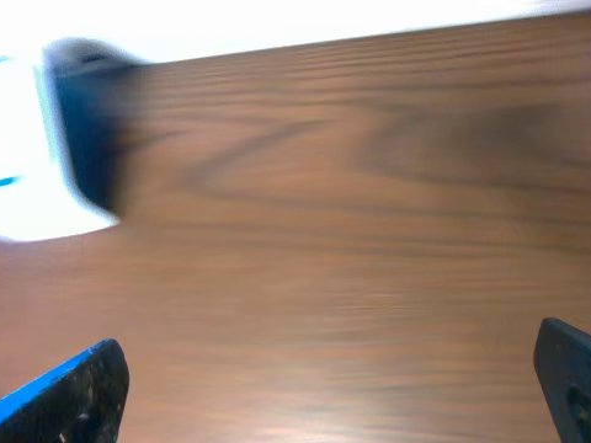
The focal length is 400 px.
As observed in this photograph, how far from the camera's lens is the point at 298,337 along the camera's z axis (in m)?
0.26

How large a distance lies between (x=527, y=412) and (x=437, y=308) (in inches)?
2.82

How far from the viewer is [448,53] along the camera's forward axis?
26.4 cm

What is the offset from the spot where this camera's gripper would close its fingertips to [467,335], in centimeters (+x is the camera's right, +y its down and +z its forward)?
(9.5, 3.2, 13.3)

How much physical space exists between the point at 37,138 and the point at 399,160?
24.4 centimetres

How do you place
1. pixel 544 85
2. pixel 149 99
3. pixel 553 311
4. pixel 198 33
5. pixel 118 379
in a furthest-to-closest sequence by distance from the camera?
pixel 149 99
pixel 198 33
pixel 544 85
pixel 553 311
pixel 118 379

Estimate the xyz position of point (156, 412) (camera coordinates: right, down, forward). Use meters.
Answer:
(-0.098, 0.136, 0.289)

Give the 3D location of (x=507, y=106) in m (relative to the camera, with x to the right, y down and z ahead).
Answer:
(0.135, -0.073, 0.244)

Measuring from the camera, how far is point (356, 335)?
25.1 centimetres

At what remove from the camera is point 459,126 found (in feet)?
0.83

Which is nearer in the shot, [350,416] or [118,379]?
[118,379]

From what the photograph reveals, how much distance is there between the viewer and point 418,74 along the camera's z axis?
0.27 m

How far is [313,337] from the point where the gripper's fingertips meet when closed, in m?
0.17

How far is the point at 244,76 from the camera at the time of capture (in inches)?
12.60

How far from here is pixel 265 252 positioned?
0.28 m

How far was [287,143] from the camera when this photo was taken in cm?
29.4

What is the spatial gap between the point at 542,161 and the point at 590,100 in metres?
0.05

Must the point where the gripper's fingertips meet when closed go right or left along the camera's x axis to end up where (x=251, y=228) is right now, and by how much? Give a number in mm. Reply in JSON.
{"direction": "left", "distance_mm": 37}

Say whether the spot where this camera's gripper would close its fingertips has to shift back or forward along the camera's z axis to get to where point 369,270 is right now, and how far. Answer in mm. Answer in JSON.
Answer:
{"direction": "forward", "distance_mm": 161}

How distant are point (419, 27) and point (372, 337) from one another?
215mm

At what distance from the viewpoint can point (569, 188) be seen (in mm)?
223

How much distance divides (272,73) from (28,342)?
0.978 ft

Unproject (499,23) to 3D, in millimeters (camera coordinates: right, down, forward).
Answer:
(136, -132, 256)

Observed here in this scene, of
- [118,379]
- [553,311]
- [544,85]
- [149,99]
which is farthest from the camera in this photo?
[149,99]

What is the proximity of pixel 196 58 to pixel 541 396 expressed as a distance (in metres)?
0.35

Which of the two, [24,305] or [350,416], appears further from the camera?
[24,305]

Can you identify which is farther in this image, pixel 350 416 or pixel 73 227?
pixel 73 227
